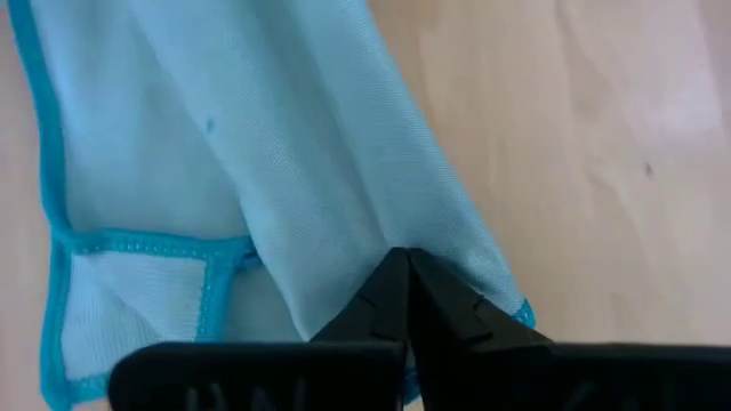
Query: Which is farther from the spot the photo was taken from, the spot at pixel <709, 332> or the spot at pixel <621, 363>?
Result: spot at pixel <709, 332>
Query: Along the viewing direction, how far away is the spot at pixel <14, 154>, in inches?
Result: 4.3
Query: Tell me the distance from the viewpoint to the spot at pixel <153, 268>. I need it in inches.
Result: 4.3
Query: What distance separates the spot at pixel <310, 169> from the camera, in inches?
Result: 4.4
Query: Let me know the depth of the spot at pixel <454, 337>. I need it in inches.
Result: 2.5
Query: Let me know the depth of the spot at pixel <669, 242>. I need it in inches.
Result: 3.9
